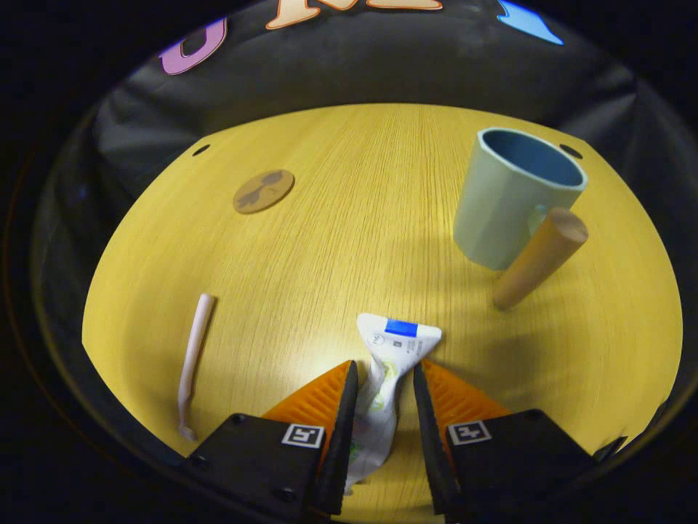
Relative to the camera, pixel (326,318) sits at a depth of 20.0 cm.
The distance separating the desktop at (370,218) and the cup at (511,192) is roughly 16.0 cm.
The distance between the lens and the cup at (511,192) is 11.1 cm.
